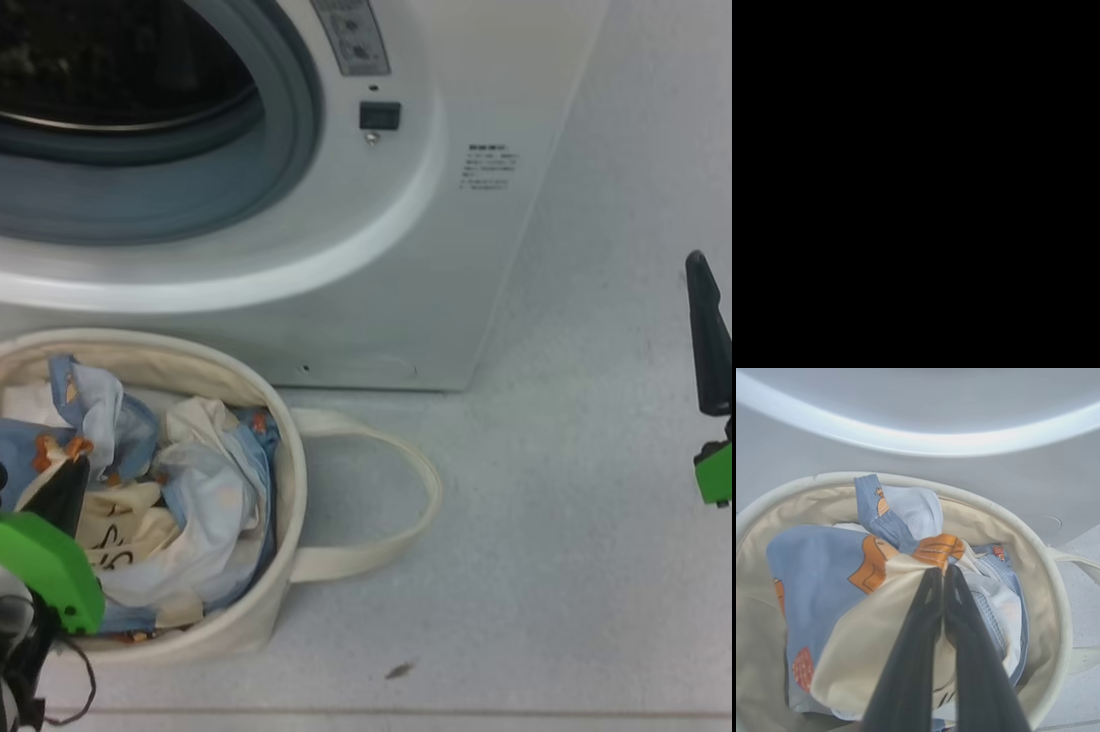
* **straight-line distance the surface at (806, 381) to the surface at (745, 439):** 8.3 centimetres.
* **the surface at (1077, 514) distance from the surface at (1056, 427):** 17.2 centimetres.
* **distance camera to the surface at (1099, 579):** 27.5 centimetres.
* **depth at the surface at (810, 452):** 24.8 centimetres.
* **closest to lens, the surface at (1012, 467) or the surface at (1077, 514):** The surface at (1012, 467).
